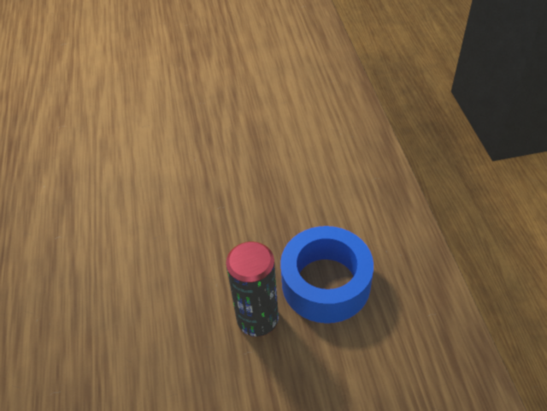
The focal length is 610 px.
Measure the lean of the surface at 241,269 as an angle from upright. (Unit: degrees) 89
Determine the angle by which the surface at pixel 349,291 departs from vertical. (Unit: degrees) 90
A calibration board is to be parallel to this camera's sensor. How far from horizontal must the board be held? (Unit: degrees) 39
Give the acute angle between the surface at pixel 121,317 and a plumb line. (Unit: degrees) 90
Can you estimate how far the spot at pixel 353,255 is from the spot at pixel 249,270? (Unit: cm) 17.4
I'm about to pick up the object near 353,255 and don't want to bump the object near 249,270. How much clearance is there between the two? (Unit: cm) 1.7
